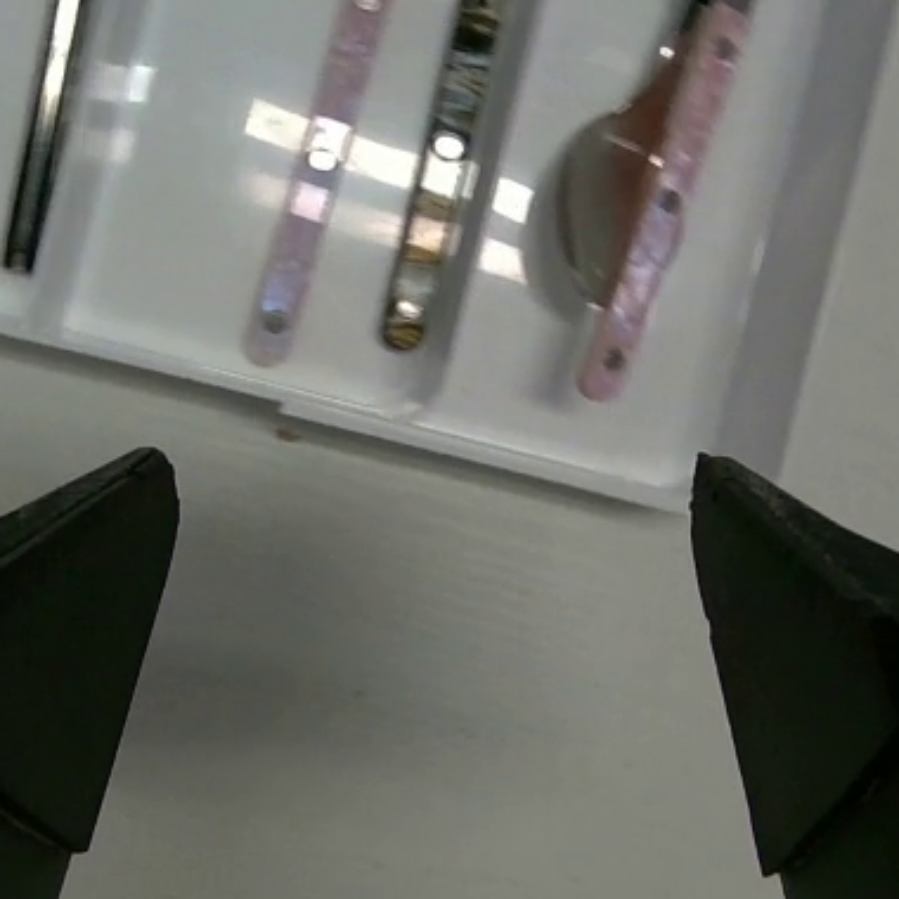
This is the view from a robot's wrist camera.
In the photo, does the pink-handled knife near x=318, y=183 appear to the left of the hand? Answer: Yes.
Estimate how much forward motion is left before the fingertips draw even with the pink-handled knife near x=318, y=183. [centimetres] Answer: 12.4 cm.
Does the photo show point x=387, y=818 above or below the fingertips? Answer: Below.
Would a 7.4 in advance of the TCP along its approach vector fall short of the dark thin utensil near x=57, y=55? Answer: No.
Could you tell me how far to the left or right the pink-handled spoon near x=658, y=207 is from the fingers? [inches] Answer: Right by 2.3 in.
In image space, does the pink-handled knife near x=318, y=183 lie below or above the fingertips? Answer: Above.
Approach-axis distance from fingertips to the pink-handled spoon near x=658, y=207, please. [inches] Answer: 4.5 in.
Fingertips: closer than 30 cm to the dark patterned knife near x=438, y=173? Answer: Yes.
